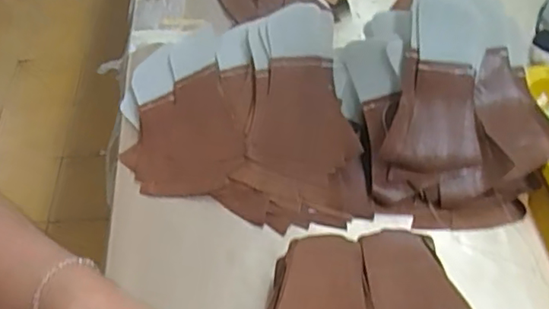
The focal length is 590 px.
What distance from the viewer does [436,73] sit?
0.480 metres

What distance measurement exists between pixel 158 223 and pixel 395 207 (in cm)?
19.8

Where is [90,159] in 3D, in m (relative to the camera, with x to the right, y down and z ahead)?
(-0.489, 0.013, 1.555)

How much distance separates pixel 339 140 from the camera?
50.2 cm

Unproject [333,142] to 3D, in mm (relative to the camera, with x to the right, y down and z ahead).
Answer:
(50, -10, 501)

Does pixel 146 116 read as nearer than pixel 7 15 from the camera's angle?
Yes

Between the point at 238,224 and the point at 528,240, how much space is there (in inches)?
9.05

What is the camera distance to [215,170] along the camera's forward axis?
1.647 ft

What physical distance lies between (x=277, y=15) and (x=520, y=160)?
9.58 inches

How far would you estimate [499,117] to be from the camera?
48.9 centimetres

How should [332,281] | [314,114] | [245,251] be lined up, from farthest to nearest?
1. [314,114]
2. [245,251]
3. [332,281]

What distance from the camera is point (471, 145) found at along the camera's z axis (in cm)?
48.1

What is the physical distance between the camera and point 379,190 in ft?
1.612

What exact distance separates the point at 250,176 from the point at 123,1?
4.316ft

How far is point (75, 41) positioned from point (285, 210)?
139.7 cm

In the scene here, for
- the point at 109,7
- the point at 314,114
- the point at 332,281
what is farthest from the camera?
the point at 109,7

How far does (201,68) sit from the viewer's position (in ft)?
1.807

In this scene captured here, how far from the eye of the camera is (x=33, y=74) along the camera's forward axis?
1690 mm

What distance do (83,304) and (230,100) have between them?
0.963ft

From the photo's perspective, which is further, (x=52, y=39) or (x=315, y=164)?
(x=52, y=39)

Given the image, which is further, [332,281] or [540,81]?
[540,81]

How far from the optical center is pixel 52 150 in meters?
1.579

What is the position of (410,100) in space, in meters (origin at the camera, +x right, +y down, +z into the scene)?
(0.112, -0.044, 0.488)
